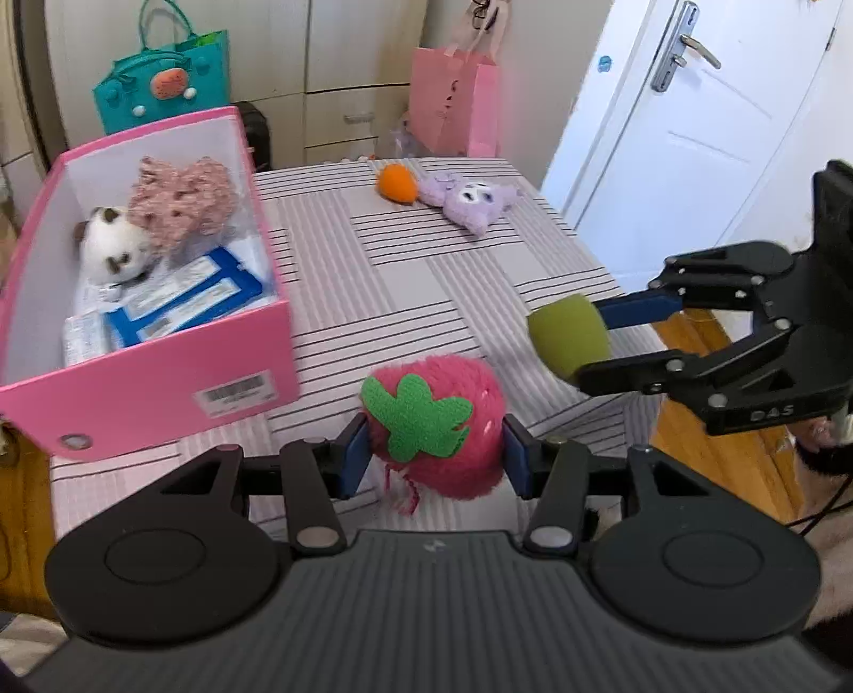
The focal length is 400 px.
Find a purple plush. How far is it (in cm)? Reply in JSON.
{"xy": [475, 205], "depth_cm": 41.3}
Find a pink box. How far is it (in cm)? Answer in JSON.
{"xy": [131, 398], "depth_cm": 17.8}
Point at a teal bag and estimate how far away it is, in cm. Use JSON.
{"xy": [152, 85], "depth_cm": 53.5}
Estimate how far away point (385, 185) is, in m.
0.426
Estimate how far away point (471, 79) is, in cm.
71.9
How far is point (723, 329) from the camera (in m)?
1.314
